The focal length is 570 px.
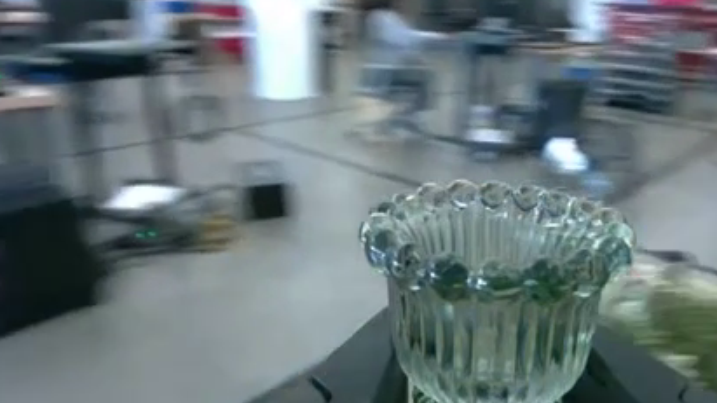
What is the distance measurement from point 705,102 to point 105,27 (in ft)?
15.64

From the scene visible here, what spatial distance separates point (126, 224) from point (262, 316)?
3.530ft

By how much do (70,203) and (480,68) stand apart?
3082mm

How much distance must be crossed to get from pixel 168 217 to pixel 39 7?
3.597ft

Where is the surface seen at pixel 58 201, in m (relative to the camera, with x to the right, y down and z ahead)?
(-1.124, 0.005, 2.287)

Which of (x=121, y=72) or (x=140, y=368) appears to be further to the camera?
(x=121, y=72)

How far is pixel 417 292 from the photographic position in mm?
77

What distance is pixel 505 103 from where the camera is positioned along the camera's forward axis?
452.6 centimetres

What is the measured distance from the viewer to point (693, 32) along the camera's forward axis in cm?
454.5

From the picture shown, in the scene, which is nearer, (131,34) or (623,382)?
(623,382)

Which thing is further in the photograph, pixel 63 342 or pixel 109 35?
pixel 109 35

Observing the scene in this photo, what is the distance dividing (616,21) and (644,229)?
2339mm

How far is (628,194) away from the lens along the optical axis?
350.6 cm

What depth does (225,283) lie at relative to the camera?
2613mm

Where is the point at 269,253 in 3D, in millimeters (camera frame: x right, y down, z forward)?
(-435, 266, 2897)

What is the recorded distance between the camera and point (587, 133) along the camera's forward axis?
3454 millimetres

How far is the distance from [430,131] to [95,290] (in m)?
3.05

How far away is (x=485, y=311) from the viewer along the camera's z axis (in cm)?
7.4

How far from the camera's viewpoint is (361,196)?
3.64 metres

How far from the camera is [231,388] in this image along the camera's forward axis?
6.287 ft

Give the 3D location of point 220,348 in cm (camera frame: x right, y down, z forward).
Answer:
(-50.4, 54.6, 214.2)

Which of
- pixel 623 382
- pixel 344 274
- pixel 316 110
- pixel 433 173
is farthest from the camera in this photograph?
pixel 316 110

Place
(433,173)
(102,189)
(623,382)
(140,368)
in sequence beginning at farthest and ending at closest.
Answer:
1. (433,173)
2. (102,189)
3. (140,368)
4. (623,382)
